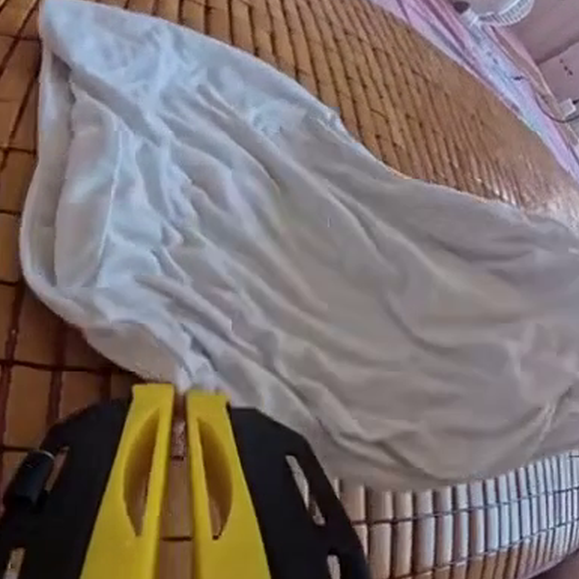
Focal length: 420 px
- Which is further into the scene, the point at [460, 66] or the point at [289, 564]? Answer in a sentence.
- Ranking the point at [460, 66] and the point at [289, 564] by depth, the farther comes out as the point at [460, 66].
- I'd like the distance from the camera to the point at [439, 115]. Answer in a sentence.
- The distance from the camera to the point at [439, 115] is 63.5cm.
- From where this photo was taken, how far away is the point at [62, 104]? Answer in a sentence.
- From the viewpoint of this photo, the point at [62, 104] is 25.3cm away.
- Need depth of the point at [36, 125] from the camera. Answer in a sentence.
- From the lens, the point at [36, 125] is about 24.8cm away.
